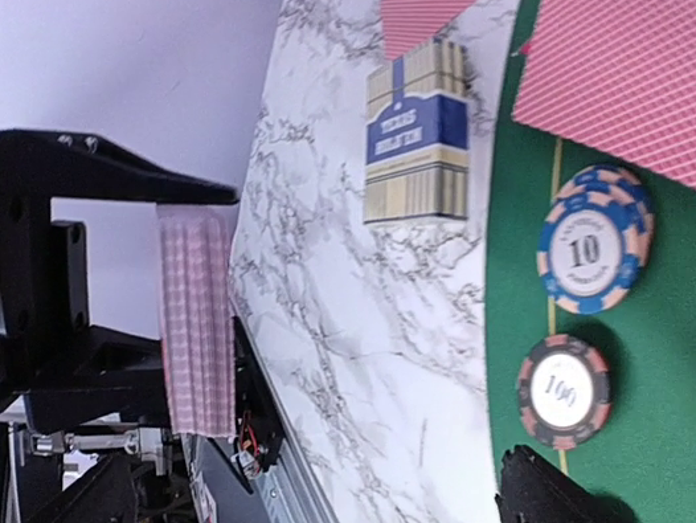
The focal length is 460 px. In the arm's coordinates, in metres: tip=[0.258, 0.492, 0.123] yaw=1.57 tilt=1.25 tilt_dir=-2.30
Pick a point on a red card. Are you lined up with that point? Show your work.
Red card: pixel (638, 62)
Spot straight below the gripper: (569, 427)
Gap right in the image ≈ 0.050 m
Gap up in the image ≈ 0.111 m
Image right, in the arm's axes = (cos(yaw), sin(yaw)) = (cos(1.57), sin(1.57)) = (0.001, 1.000)
Image up, in the arm's axes = (-sin(yaw), cos(yaw)) = (-1.000, 0.001)
Move = gap right × image right + gap up × image up = 0.050 × (0.001, 1.000) + 0.111 × (-1.000, 0.001) = (-0.111, 0.050) m
New position = tip + move = (0.258, 0.492) + (-0.111, 0.050) = (0.147, 0.542) m
Distance to move = √((-0.111)² + 0.050²) = 0.122 m
Lined up (within 0.02 m)? 0.122 ≥ 0.02, so no
